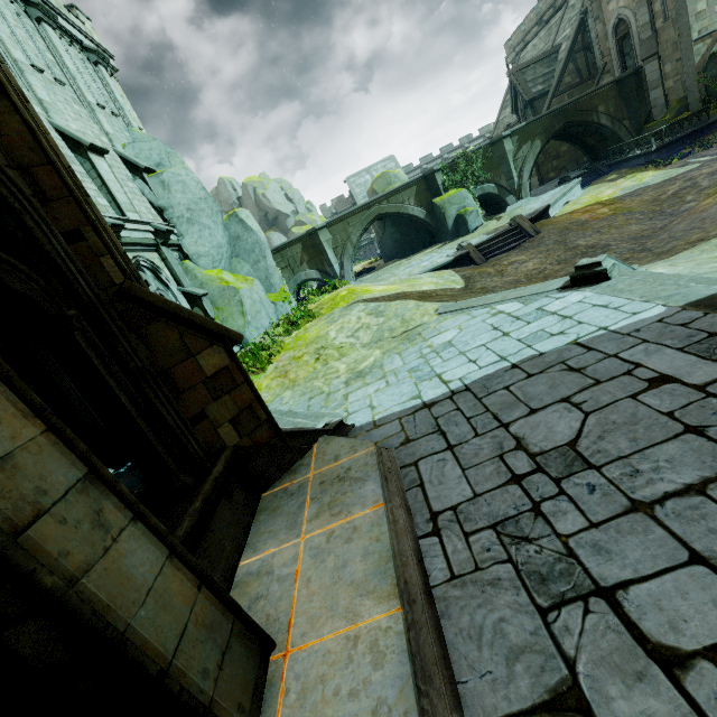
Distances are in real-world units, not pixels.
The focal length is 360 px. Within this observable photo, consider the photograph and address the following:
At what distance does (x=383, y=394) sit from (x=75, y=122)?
569 inches

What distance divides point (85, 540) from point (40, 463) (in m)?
0.50

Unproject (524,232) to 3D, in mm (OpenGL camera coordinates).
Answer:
(8418, 6378, -18141)

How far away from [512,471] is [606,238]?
13899mm

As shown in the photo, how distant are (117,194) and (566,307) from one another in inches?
530

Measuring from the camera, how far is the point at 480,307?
29.6 ft

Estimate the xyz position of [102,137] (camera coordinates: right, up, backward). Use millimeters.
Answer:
(-9696, 8380, -13578)

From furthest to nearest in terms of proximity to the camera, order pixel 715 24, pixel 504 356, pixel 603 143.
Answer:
1. pixel 603 143
2. pixel 715 24
3. pixel 504 356

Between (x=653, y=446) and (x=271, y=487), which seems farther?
(x=271, y=487)

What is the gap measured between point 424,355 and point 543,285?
131 inches

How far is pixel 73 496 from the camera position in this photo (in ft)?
6.74

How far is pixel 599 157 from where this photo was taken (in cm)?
2884

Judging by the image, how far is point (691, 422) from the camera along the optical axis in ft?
10.8

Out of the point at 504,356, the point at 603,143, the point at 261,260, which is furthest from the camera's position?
the point at 603,143

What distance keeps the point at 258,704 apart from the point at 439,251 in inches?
909

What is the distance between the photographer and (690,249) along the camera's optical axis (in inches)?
351

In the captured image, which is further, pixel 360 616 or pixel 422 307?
pixel 422 307

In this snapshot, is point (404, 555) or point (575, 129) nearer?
point (404, 555)

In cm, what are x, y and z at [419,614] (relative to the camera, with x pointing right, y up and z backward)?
(47, -196, -274)

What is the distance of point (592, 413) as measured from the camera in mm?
3977

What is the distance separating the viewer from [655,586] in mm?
2332

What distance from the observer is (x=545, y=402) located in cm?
451

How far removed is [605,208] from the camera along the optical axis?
1762cm
